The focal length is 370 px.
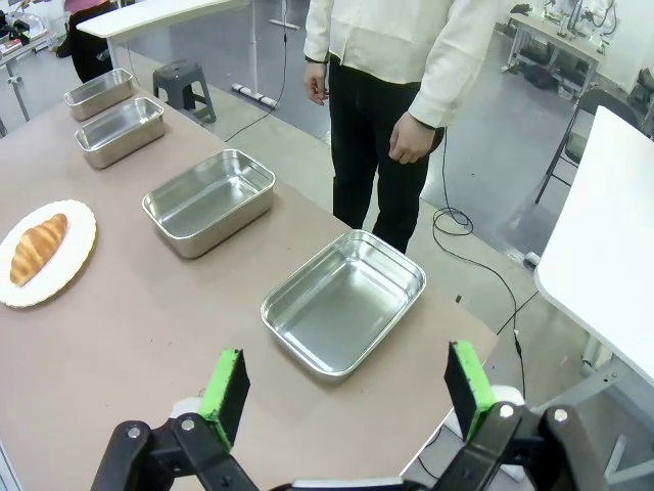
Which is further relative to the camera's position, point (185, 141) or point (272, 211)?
point (185, 141)

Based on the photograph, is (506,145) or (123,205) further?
(506,145)

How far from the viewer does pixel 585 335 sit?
1474 millimetres

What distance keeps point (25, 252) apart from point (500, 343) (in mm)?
1634

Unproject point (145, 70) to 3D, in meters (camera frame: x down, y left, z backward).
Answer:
(-1.716, 1.706, -2.866)

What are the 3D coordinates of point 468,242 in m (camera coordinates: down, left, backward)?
(-0.053, -0.720, -1.789)

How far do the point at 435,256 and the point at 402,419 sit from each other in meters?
1.42

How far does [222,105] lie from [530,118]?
8.541ft

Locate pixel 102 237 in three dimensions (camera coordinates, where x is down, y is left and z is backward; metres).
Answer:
(-0.025, 0.363, -0.518)

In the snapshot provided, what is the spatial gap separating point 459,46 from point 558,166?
231.7 cm

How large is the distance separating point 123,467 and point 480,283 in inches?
69.00

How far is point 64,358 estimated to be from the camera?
38.7 centimetres

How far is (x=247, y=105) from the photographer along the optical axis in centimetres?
250.7

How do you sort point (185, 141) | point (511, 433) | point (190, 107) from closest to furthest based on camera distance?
point (511, 433) < point (185, 141) < point (190, 107)

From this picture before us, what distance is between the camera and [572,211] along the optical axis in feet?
2.13

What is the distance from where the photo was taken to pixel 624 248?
0.60 meters

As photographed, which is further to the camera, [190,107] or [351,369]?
[190,107]

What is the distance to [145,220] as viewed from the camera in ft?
1.79

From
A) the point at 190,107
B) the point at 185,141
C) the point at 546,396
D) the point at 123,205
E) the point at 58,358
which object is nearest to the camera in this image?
the point at 58,358

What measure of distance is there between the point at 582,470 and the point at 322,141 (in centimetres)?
231.5

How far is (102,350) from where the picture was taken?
1.324 ft

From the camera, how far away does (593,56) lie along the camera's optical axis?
2.87 m

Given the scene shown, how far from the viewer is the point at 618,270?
0.56 metres
